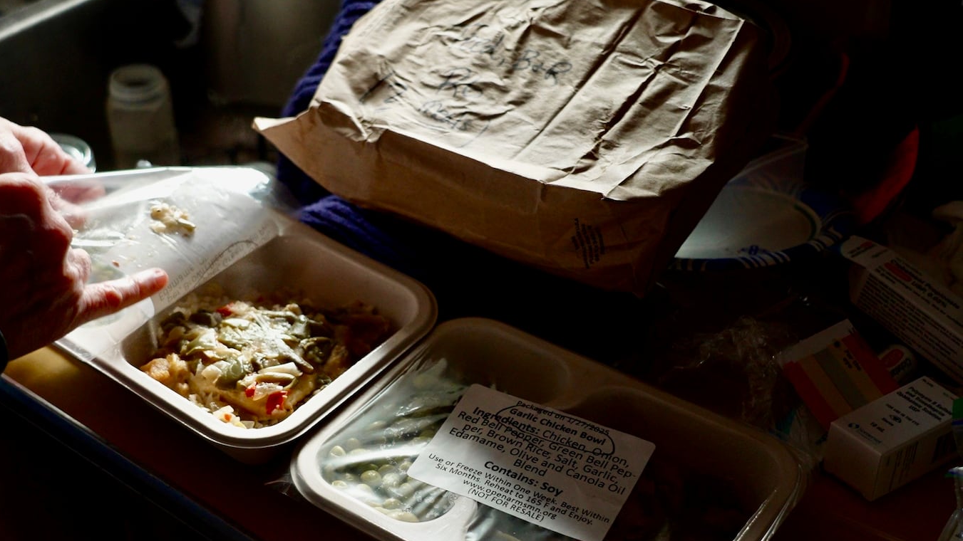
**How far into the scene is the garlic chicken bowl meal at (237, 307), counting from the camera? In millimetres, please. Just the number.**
777

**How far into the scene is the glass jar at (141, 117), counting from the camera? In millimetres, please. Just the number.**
1051

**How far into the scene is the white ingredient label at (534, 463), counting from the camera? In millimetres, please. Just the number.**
686

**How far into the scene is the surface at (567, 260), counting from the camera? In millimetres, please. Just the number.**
721

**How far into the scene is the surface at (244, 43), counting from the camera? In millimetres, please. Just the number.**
1132

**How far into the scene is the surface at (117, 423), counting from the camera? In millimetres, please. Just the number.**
741

